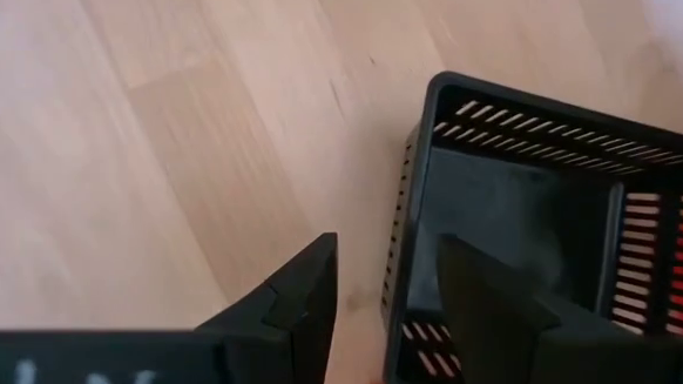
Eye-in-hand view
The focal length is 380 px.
<question>What's the depth of the surface at <576, 203> in this frame? Tell me briefly.</question>
<answer>Maybe 203 mm.</answer>
<question>I'd like the distance from the camera to the surface at <485, 157>. Tell me briefly.</question>
<answer>That's 190 mm.</answer>
<question>Would the surface at <521, 86> be farther from the viewpoint than the surface at <444, 103>?</question>
<answer>Yes</answer>
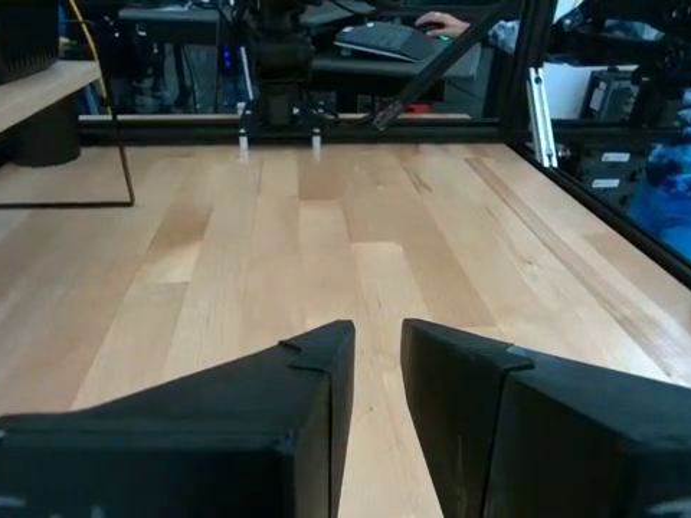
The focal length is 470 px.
<question>What's the depth of the surface at <9, 251> in this frame? Tell me briefly.</question>
<answer>Maybe 437 mm.</answer>
<question>I'd like the distance from the camera to the surface at <421, 219>. Tell me briefly.</question>
<answer>That's 523 mm.</answer>
<question>Would the surface at <267, 307> be farther from the viewpoint than the surface at <393, 389>?</question>
<answer>Yes</answer>
